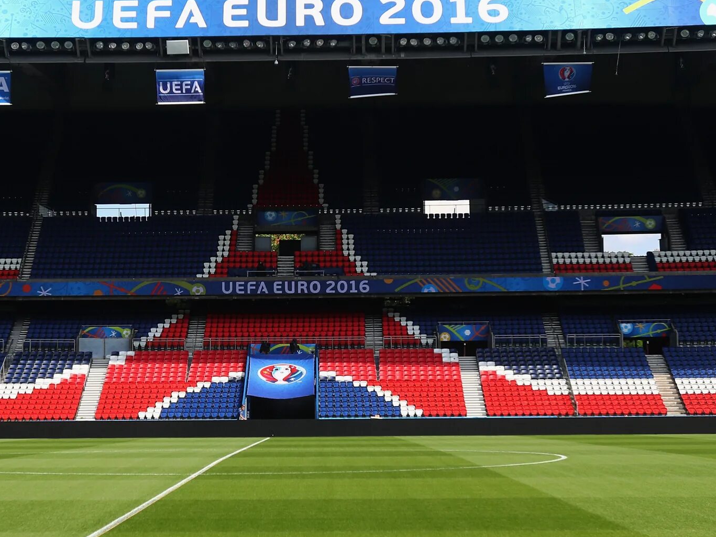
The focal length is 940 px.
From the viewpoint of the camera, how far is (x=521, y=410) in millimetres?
40795

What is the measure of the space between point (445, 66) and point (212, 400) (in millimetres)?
19985

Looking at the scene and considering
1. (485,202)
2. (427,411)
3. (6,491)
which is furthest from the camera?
(485,202)

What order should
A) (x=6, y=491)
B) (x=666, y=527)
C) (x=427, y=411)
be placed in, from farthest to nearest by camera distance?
(x=427, y=411) > (x=6, y=491) > (x=666, y=527)

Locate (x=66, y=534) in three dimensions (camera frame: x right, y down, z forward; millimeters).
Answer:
(-3626, 3306, 11308)

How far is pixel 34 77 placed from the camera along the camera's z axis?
46.4 m

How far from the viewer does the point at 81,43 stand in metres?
40.1

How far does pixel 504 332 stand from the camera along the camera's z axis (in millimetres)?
46286

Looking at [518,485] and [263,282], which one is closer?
[518,485]

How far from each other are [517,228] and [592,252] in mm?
3920

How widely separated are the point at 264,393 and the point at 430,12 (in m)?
17.8

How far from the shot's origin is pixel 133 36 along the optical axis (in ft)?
125

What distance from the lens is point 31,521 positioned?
1241 centimetres

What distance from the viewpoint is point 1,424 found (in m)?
35.0

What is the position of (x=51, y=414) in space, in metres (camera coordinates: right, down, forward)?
(-13.37, 6.35, 39.73)

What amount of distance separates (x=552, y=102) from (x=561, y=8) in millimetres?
14990

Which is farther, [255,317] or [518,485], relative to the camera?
[255,317]

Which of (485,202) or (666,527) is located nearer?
(666,527)

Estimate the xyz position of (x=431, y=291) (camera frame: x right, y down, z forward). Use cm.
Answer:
(341, 108, 4425)

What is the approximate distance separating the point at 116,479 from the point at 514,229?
34.0m

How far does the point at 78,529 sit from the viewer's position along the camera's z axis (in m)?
11.7

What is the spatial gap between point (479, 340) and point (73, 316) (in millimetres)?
20292

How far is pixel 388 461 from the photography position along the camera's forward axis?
22082 mm
